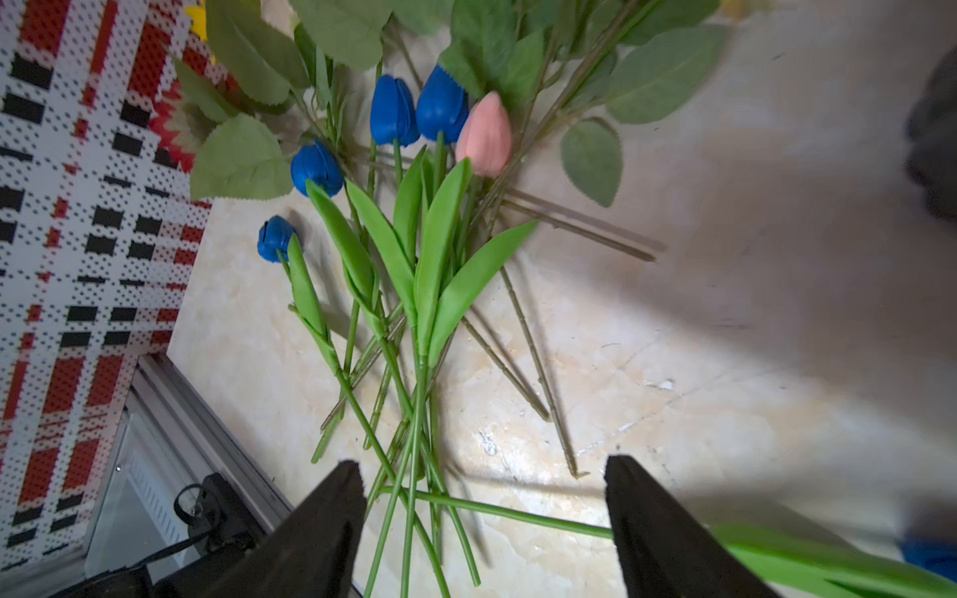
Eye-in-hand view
Question: Please estimate the fingertips' distance from the tulip at (483,144). Use a full sentence.
Answer: From the fingertips, the distance to the tulip at (483,144) comes to 168 millimetres.

